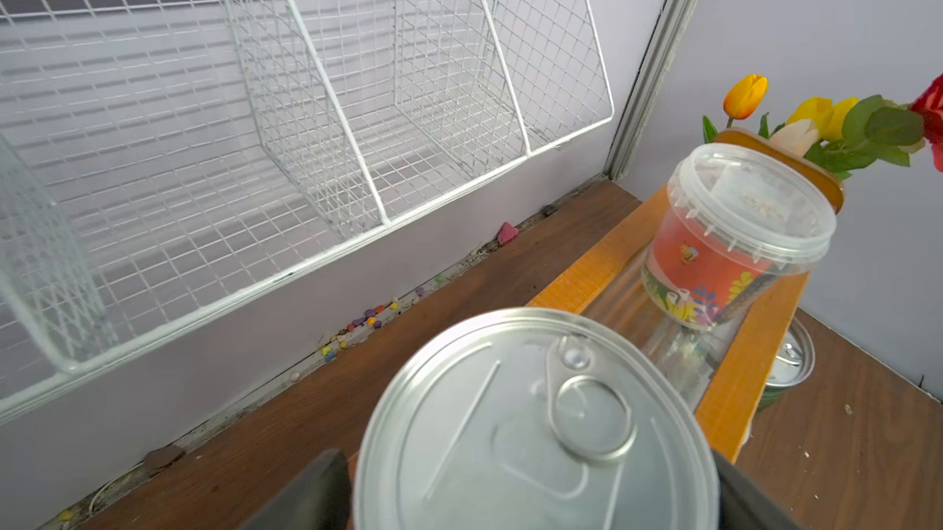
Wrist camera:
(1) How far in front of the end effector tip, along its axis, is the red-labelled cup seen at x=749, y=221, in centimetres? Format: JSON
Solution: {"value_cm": 8.7}
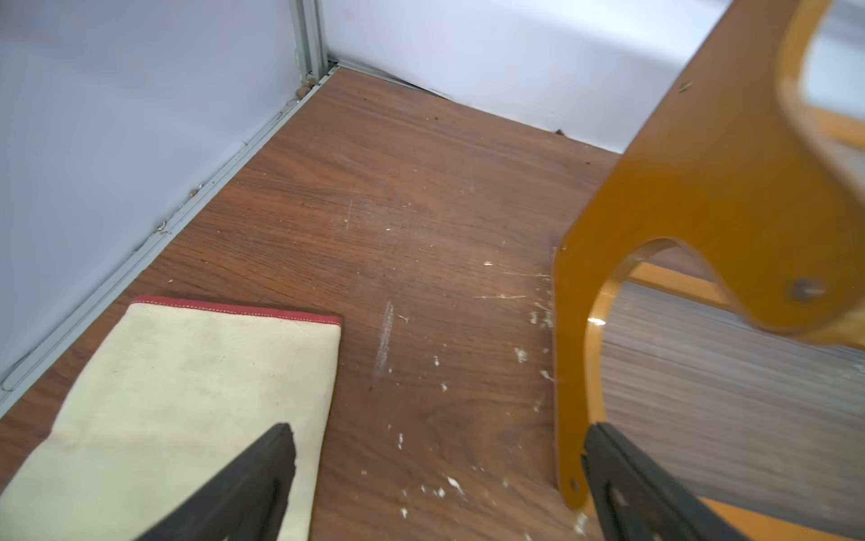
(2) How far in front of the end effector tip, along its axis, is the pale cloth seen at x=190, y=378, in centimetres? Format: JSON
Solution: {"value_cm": 6.7}
